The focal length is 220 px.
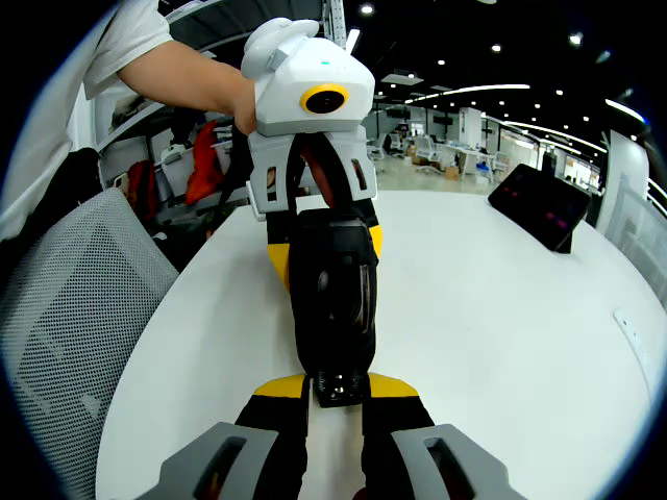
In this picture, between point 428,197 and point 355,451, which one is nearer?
point 355,451

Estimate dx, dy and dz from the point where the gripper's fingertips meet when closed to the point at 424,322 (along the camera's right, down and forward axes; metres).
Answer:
(0.065, -0.017, 0.034)

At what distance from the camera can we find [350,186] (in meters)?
0.168

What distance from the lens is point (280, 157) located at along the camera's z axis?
0.143 metres

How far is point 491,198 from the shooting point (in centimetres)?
38.6

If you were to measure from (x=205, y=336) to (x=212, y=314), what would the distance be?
2.7 centimetres

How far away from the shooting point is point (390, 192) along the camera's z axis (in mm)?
446

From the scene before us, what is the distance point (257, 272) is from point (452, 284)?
0.201 meters

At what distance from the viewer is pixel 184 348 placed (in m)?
0.142

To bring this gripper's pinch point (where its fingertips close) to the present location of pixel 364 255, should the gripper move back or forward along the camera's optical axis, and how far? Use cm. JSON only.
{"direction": "back", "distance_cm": 2.1}

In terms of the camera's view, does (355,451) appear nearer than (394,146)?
Yes

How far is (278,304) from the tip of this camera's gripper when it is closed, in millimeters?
85

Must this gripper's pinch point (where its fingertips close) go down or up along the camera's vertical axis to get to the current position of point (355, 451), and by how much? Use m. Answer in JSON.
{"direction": "down", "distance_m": 0.037}

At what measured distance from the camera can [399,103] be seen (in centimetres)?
423.1

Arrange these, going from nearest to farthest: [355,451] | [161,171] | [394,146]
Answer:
[355,451], [161,171], [394,146]

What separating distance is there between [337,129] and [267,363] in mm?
176

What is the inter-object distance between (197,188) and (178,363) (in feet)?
3.537

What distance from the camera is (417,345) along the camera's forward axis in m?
0.143

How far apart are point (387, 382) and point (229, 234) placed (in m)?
0.316

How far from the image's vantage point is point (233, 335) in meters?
0.156

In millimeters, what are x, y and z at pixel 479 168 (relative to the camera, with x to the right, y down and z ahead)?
(2978, -2024, 3553)

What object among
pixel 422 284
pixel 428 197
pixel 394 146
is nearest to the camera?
pixel 422 284

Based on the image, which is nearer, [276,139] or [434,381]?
[434,381]

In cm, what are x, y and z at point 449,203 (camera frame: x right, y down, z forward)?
(22.5, -12.3, 38.6)

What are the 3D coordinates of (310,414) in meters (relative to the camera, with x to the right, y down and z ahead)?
(-0.015, 0.086, 0.107)

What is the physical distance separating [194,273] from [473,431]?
1.018 feet

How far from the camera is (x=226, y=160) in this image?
99.0 cm
